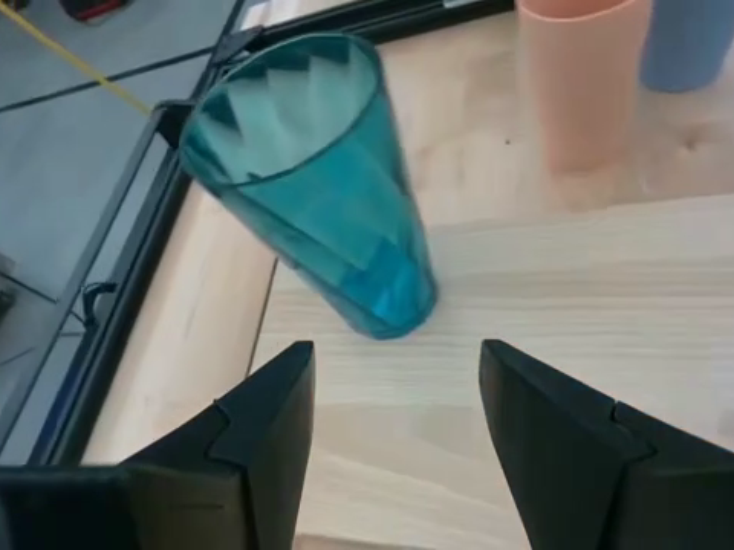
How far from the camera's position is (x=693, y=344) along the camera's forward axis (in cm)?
24.5

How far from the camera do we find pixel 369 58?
0.196 meters

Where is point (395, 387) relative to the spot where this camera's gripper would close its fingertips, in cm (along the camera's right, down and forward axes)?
(0.9, 4.4, 17.4)

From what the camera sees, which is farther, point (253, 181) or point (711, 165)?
point (711, 165)

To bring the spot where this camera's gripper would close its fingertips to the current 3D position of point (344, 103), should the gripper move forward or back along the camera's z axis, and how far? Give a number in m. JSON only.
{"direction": "forward", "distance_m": 0.121}

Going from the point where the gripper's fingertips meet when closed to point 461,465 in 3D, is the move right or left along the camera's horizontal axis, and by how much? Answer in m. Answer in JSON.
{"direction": "right", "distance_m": 0.040}

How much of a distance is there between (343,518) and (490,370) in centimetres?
19.1

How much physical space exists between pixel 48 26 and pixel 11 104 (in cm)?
103.5

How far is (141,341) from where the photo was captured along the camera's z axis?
435mm

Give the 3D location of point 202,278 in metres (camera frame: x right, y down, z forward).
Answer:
(-0.152, 0.004, 0.453)

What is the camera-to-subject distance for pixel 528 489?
0.084 m

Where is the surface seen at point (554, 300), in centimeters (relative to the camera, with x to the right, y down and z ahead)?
(10.6, 1.4, 28.2)

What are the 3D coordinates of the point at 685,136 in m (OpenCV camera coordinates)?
(0.232, -0.101, 0.364)

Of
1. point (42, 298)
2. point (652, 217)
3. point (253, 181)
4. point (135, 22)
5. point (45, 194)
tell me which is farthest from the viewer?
point (135, 22)

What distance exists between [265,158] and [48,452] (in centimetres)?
30.4

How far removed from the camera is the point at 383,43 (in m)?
0.569

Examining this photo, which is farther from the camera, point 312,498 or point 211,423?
point 312,498

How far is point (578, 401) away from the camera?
0.248ft

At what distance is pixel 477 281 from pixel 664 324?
10.0cm

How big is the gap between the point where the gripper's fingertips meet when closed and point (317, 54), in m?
0.166

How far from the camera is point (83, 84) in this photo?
9.702 ft

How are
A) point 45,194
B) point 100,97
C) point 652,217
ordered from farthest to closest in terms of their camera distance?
1. point 100,97
2. point 45,194
3. point 652,217

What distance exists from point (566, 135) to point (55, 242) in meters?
2.307

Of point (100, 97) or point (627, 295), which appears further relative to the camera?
point (100, 97)

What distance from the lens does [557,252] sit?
0.298m

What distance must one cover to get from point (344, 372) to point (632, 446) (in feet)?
0.808

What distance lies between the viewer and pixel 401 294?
0.270 meters
